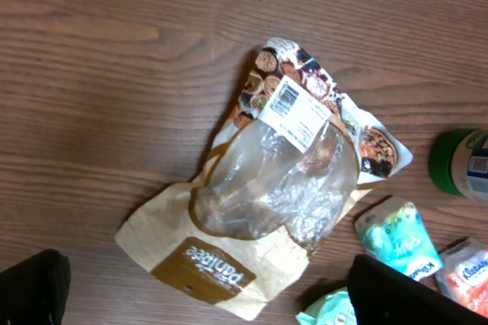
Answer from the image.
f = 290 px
how far from the white barcode sticker at (296, 116) are the gripper tips right now
No need to be exact. Don't use digits.
sixteen centimetres

Exercise: find the lateral displacement from the fingertips to the pale green wipes pack at (333, 305). No need to be exact. Don't use digits.
right: eleven centimetres

Determine if the snack bag at (224, 235) is positioned left of the end effector.
no

Where is the pale green wipes pack at (333, 305) vertically relative to where my hand is pointing, in the wrist camera image? No need to be exact. Don't use digits.
down: sixteen centimetres

How far to go forward till I'm level with the pale green wipes pack at (333, 305)? No need to be exact. Don't use digits.
eleven centimetres

How far into the scene is the snack bag at (224, 235), counting from the camera? No need to be exact. Don't use digits.
twenty-two centimetres

